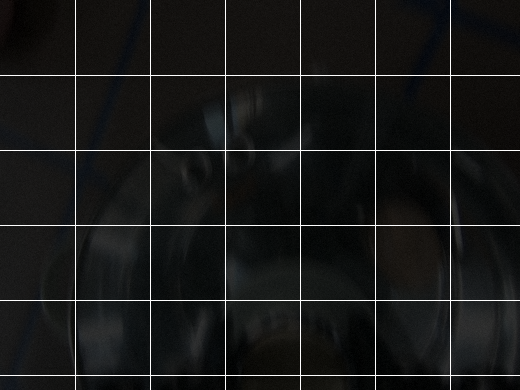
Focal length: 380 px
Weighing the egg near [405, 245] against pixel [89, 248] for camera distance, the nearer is pixel [89, 248].
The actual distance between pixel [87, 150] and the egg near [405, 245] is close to 11.4 inches.
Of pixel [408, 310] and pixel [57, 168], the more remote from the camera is pixel [57, 168].
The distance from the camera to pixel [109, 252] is 8.1 inches.
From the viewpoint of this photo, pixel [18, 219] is 14.5 inches away.
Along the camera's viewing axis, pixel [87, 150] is 13.8 inches out.
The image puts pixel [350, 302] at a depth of 5.9 inches.
